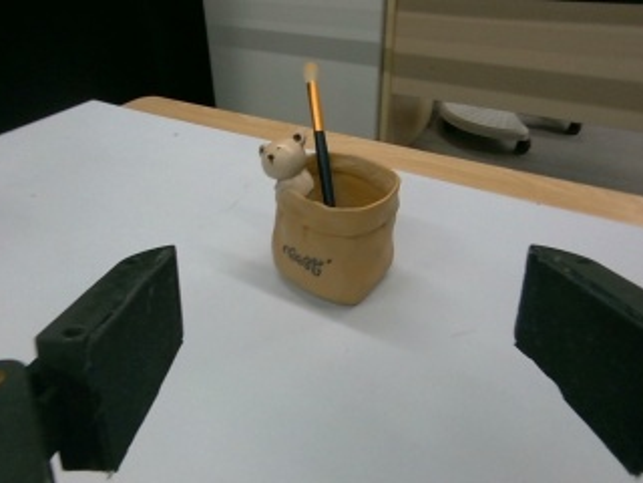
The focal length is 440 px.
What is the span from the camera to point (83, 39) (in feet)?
4.156

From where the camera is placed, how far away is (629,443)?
0.240 feet

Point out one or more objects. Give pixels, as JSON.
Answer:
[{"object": "brush", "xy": [320, 119]}]

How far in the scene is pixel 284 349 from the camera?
26.2 centimetres

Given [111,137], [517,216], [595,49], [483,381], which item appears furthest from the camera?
[595,49]

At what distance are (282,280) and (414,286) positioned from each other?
0.093 meters

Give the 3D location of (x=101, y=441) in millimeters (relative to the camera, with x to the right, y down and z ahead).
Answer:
(-34, 31, 66)

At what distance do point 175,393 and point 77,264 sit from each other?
0.155m

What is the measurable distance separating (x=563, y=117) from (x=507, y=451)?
1.347 metres

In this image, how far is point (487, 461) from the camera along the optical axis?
8.12 inches

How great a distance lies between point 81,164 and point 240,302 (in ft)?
0.972

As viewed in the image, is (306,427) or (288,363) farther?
(288,363)

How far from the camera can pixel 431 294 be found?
29.7 cm

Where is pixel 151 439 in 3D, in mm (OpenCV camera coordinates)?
(-85, 99, 216)

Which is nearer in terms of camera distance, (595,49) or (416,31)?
(595,49)

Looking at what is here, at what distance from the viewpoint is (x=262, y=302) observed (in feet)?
0.961

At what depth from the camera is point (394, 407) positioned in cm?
23.0

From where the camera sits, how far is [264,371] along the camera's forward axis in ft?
0.815
